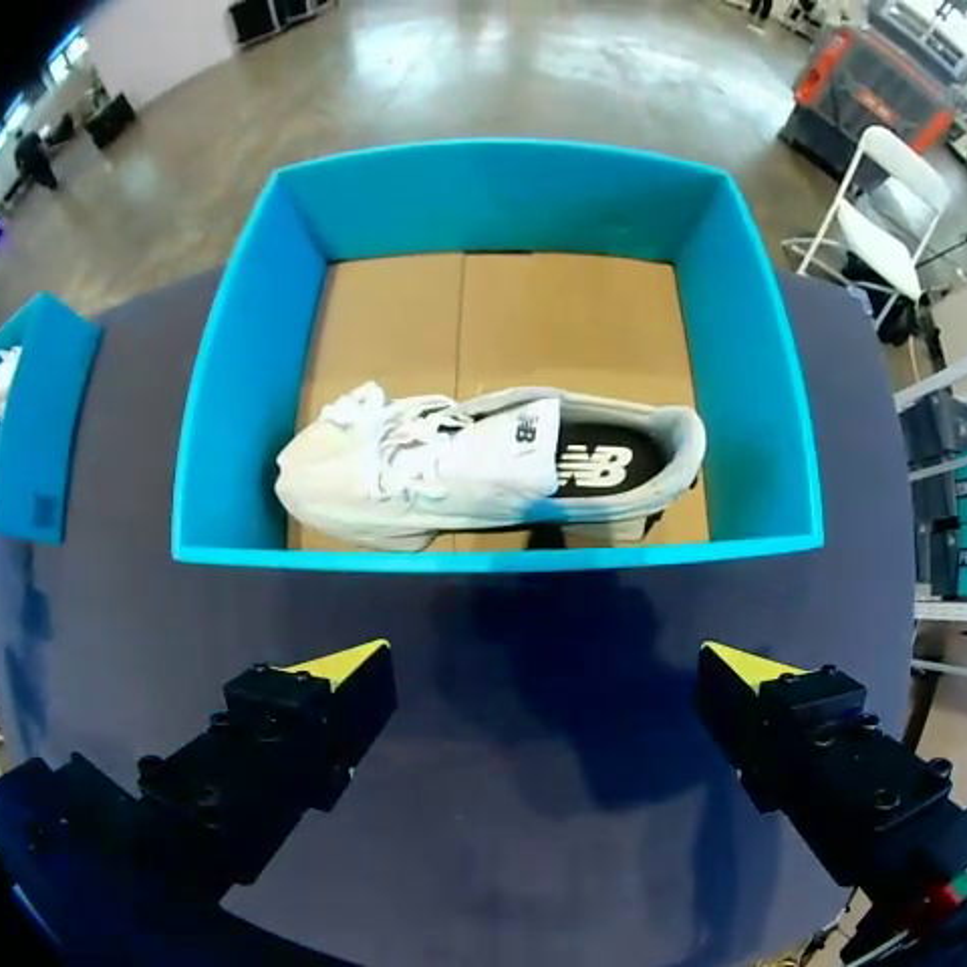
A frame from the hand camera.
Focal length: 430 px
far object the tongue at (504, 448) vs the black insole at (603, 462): black insole
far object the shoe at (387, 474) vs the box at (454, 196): box
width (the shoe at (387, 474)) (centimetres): 7.6
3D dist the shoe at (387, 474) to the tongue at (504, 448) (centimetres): 7.4
